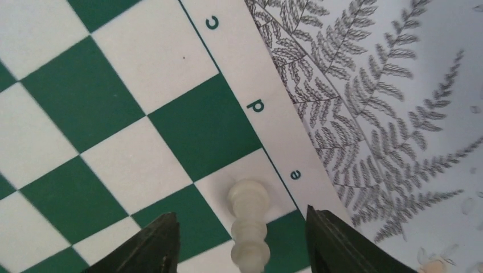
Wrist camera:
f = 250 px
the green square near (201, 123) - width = 4 cm
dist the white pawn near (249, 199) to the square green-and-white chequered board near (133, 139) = 6 cm
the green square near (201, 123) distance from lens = 11 cm
